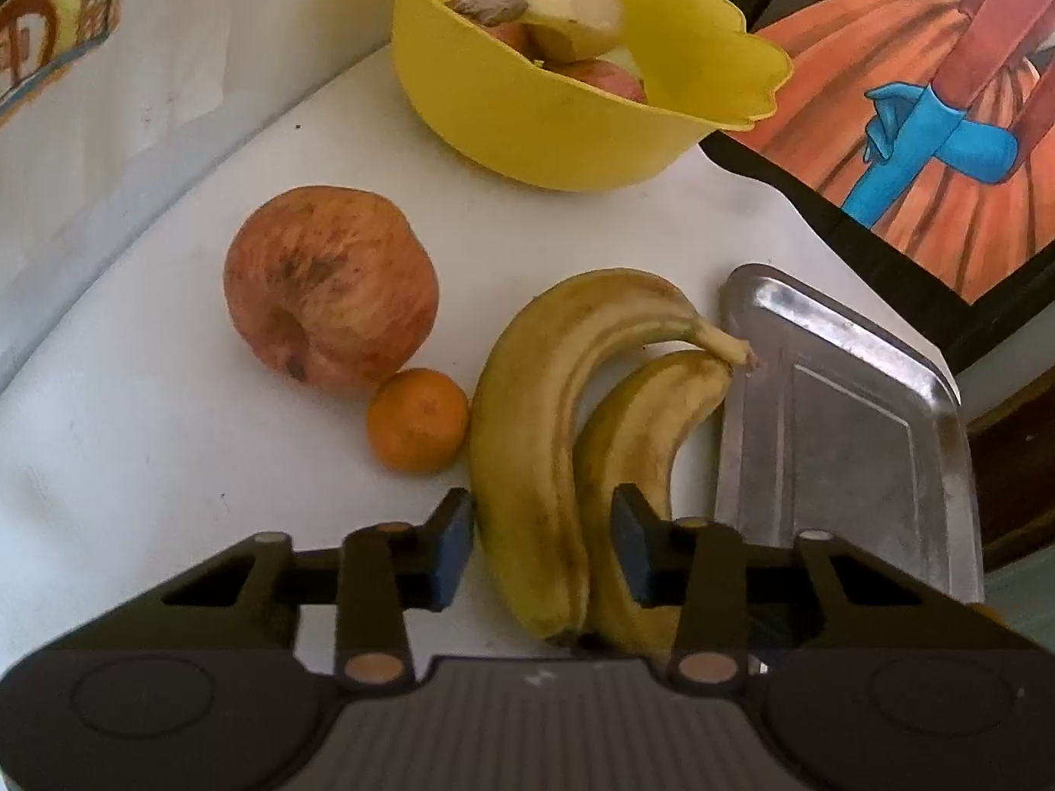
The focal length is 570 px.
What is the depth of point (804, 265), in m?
0.350
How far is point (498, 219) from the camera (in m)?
0.256
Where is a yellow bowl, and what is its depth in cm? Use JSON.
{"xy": [577, 94], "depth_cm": 18.3}
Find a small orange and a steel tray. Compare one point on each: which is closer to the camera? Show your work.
Small orange: pixel (420, 420), depth ≈ 16.6 cm
Steel tray: pixel (845, 439), depth ≈ 27.5 cm
Compare the depths: 16.6 < 27.5
Closer to the camera: small orange
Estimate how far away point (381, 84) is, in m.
0.275
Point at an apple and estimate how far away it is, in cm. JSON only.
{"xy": [329, 288], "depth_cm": 13.8}
